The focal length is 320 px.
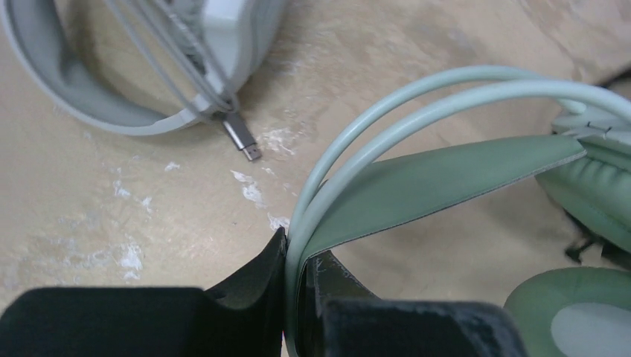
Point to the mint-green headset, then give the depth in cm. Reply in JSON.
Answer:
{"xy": [454, 175], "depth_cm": 11.2}

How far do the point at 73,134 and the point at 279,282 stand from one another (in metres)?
0.28

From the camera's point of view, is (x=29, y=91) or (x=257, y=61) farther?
(x=29, y=91)

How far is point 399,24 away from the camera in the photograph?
0.927 feet

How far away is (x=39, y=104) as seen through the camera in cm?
27.2

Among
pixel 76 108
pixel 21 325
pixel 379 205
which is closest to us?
pixel 21 325

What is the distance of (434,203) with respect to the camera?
10.7 cm

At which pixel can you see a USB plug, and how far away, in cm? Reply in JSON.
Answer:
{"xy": [242, 138], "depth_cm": 26.7}

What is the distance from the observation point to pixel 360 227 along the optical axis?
0.11 m

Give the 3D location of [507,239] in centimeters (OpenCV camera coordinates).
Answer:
(17.2, 5.4, 29.1)

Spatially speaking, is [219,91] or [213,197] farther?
[213,197]

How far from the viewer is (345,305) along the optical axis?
0.03m

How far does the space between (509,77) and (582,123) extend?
4.4cm

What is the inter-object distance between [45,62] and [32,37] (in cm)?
1.8

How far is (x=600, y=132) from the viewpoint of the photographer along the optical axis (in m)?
0.12

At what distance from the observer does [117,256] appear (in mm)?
278

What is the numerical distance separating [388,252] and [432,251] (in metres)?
0.04

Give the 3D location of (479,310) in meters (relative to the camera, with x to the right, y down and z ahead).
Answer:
(0.017, 0.014, 0.034)

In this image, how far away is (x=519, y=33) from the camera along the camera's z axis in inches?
11.30
